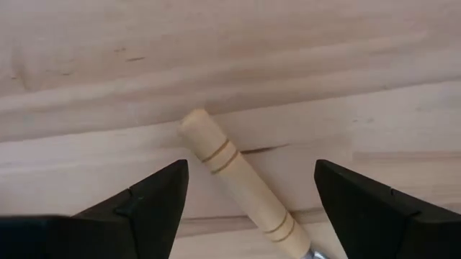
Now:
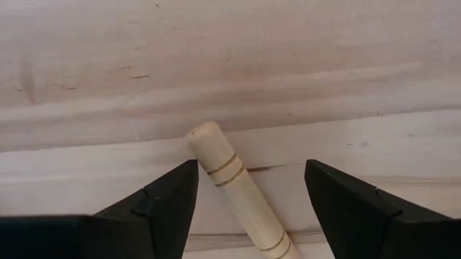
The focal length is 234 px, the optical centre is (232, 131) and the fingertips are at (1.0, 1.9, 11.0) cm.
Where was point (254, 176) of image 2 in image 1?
[253, 159]
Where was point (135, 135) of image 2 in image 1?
[135, 120]
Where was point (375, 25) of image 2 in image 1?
out of view
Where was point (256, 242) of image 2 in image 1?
[259, 224]
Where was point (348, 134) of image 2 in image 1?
[352, 110]
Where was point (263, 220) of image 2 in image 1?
[263, 203]
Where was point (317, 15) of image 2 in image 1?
out of view
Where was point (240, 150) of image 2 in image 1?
[238, 132]
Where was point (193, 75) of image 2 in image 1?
[189, 55]
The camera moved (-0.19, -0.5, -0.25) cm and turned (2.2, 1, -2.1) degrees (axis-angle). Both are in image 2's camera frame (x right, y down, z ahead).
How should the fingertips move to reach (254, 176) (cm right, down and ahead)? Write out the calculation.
Match in image 1: (253, 159)
Lens distortion: small
Corrected for the turn = (253, 159) rotated by (-2.2, -1, 2.1) degrees = (248, 169)
Shift in y = 169 - 176 = -7 px, too small to triangulate
Depth ≈ 11.9 cm
Right of the camera = (x - centre x) · depth / focal length = (254 - 232) · 11.9 / 234 = 1.1 cm
Down from the camera = (y - centre y) · depth / focal length = (176 - 131) · 11.9 / 234 = 2.3 cm
From the fingertips = (right, down, depth) - fingertips = (1.1, 2.3, 11.9) - (1.0, 1.9, 11.0) = (0.1, 0.4, 0.9) cm
Would the fingertips close on that exact spot? maybe
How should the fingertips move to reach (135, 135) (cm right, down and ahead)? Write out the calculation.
Match in image 1: (135, 120)
Lens distortion: small
Corrected for the turn = (135, 120) rotated by (-2.2, -1, 2.1) degrees = (131, 125)
Shift in y = 125 - 135 = -10 px
Pixels from centre = 125 - 131 = -6 px
Depth = (focal length · move down - pixels from centre · move ahead) / shift = (234 · (-0.5) - (-6) · (-0.25)) / (-10) = (-117 - 1.5) / (-10) = -118.5 / (-10) = 11.8 cm
Right of the camera = (x - centre x) · depth / focal length = (135 - 232) · 11.8 / 234 = -4.9 cm
Down from the camera = (y - centre y) · depth / focal length = (135 - 131) · 11.8 / 234 = 0.2 cm
From the fingertips = (right, down, depth) - fingertips = (-4.9, 0.2, 11.8) - (1.0, 1.9, 11.0) = (-5.9, -1.7, 0.8) cm
Would the fingertips close on that exact spot? no
